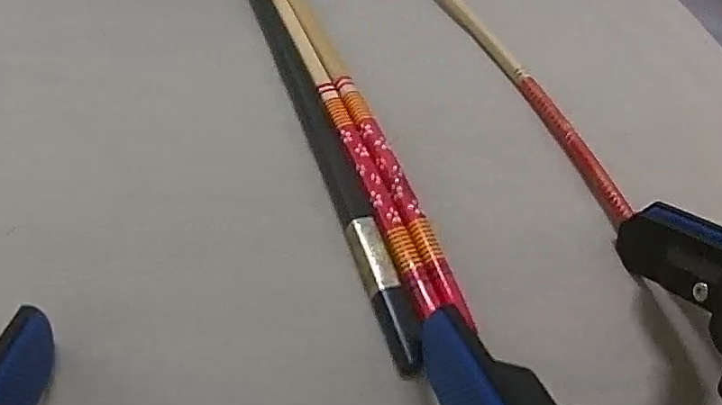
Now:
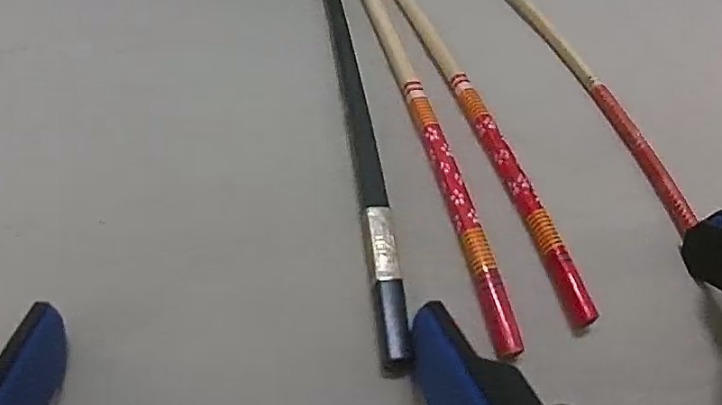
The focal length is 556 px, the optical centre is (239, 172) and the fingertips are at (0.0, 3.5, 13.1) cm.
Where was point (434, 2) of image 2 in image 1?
[358, 1]
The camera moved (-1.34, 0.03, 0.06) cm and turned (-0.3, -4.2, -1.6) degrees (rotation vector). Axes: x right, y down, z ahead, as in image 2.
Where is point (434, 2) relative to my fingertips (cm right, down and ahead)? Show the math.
Match in image 1: (358, 1)
Lens distortion: too large to triangulate
Depth: about 20.2 cm
Right of the camera: about 7.7 cm
Down from the camera: about -6.7 cm
Offset = (right, down, depth) - fingertips = (7.7, -6.7, 20.2) - (0.0, 3.5, 13.1) = (7.7, -10.2, 7.1) cm
Between the fingers? no
